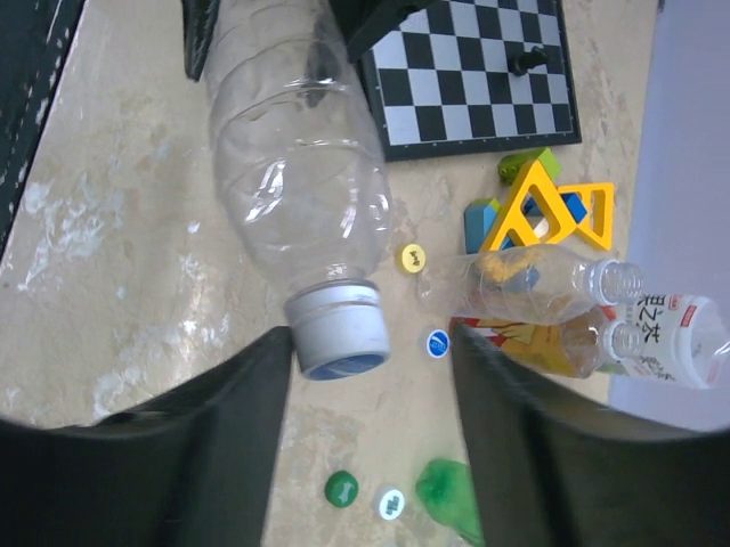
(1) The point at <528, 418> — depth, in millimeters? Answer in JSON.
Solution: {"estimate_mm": 74}
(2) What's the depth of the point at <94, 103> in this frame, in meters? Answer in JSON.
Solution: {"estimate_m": 0.314}
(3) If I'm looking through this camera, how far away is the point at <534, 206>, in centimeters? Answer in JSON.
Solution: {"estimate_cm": 51.1}
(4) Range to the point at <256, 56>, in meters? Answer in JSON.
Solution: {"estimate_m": 0.159}
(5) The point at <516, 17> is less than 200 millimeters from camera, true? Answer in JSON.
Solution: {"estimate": false}
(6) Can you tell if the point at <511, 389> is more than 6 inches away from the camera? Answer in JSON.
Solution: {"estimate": false}
